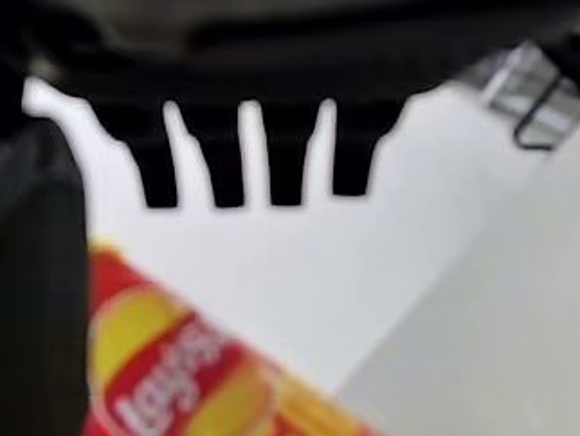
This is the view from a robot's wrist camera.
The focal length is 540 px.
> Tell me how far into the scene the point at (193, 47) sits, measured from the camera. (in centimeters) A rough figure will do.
6 centimeters
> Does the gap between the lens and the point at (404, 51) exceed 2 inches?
yes
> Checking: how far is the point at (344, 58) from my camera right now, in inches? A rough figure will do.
3 inches
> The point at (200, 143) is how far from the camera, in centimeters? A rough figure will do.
11 centimeters
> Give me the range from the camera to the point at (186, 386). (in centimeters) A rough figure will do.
14 centimeters
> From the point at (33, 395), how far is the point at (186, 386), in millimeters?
75 millimeters
